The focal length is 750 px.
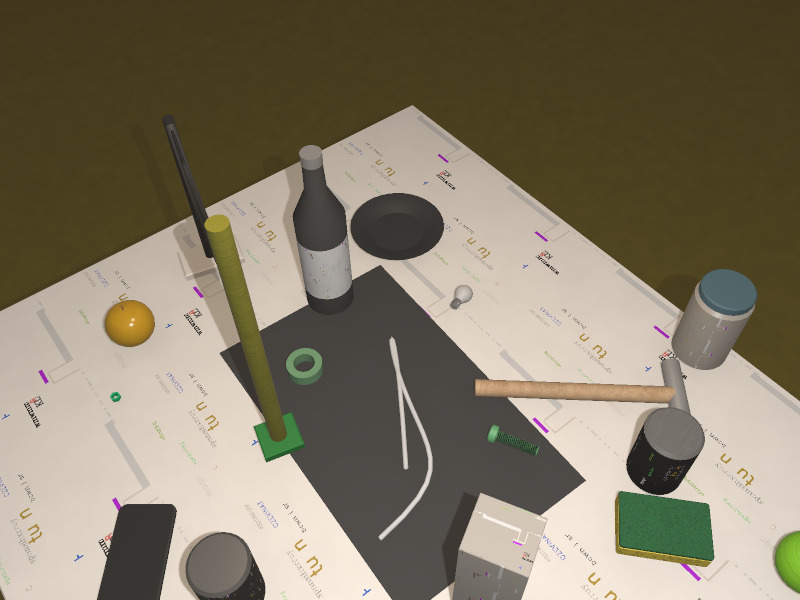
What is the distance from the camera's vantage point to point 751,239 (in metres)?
2.554

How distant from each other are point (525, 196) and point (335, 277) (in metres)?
0.427

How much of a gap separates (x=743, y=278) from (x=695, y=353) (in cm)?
12.9

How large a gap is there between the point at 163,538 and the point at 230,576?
0.176 m

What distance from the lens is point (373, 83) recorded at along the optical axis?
314.1 cm

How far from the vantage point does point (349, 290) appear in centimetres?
118.1

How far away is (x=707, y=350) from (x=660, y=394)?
0.311 feet

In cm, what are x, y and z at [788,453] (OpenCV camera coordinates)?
(53.6, 21.2, 103.3)

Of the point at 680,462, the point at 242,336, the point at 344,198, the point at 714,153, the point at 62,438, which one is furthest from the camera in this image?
the point at 714,153

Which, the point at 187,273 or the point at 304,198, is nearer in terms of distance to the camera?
the point at 304,198

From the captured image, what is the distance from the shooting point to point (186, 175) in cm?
102.7

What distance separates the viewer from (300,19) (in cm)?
345.8

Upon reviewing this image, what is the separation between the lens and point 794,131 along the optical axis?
2.907 meters

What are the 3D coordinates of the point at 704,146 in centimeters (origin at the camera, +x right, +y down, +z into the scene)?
(116.3, -58.6, 285.9)

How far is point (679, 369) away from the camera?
1093 mm

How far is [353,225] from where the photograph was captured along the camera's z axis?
4.251 ft

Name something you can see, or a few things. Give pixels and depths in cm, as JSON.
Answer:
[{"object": "can", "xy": [664, 450], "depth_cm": 91.8}]

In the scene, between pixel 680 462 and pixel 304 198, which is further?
pixel 304 198
